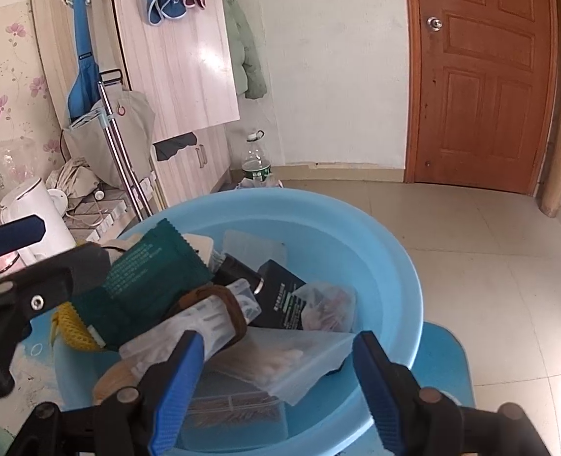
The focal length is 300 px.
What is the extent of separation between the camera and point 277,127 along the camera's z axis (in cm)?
156.4

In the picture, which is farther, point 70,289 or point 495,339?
point 495,339

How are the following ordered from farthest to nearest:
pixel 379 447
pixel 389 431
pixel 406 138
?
pixel 406 138, pixel 379 447, pixel 389 431

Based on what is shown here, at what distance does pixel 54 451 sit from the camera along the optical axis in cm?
4.2

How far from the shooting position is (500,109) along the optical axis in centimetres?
119.3

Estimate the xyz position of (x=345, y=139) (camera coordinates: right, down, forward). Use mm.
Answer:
(341, -476, 1535)

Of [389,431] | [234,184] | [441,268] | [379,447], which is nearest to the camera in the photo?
[389,431]

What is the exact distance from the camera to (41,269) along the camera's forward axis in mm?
84

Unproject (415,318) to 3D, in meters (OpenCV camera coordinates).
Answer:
(0.074, 0.048, 0.149)

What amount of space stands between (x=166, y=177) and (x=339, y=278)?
970mm

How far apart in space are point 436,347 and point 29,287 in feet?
0.943

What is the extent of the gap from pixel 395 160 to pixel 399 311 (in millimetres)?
1554

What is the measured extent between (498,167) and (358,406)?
1.810 metres

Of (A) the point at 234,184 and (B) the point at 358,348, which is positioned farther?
(A) the point at 234,184

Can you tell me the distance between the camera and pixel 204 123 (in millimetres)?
1003

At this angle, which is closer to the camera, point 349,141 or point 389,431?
point 389,431

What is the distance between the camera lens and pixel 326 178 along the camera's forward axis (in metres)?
1.666

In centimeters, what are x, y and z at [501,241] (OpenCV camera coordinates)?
(102.3, 3.6, 112.5)

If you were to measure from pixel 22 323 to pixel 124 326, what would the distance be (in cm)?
8.9

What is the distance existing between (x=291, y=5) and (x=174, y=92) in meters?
0.781

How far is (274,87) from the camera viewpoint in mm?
1435

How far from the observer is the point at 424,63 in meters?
1.194

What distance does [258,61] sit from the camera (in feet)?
4.203
